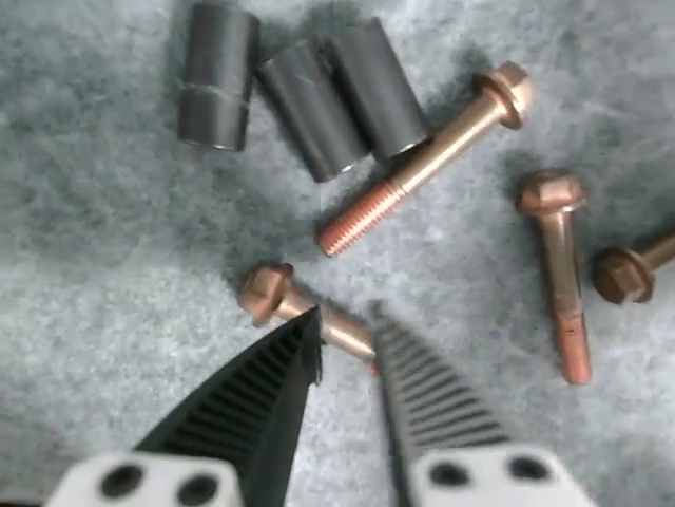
(1) Work out which of pixel (289,143) and pixel (627,244) is closer to the camera.
Solution: pixel (289,143)
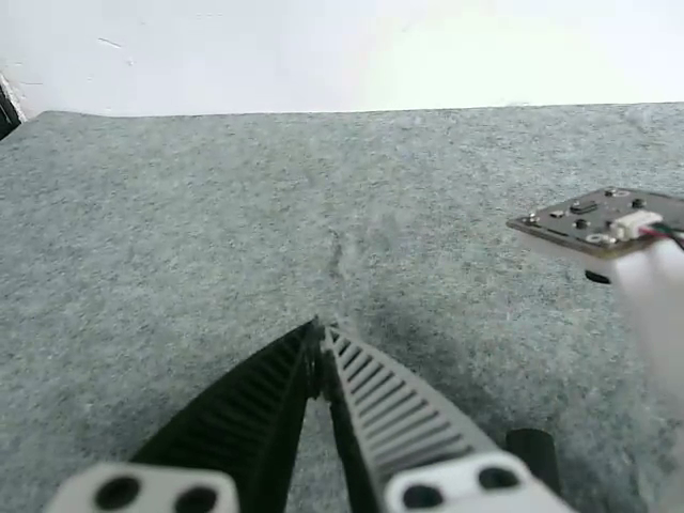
(2) Work out which of pixel (397,426) and pixel (220,190) is closer to the camera.
Solution: pixel (397,426)
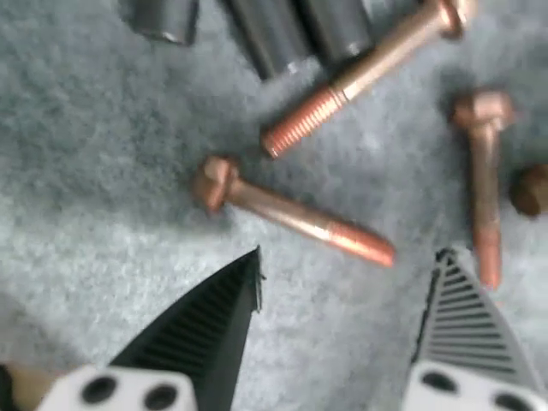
(3) Work out which of pixel (462,385) and pixel (340,67) is closer to the camera.
Solution: pixel (462,385)
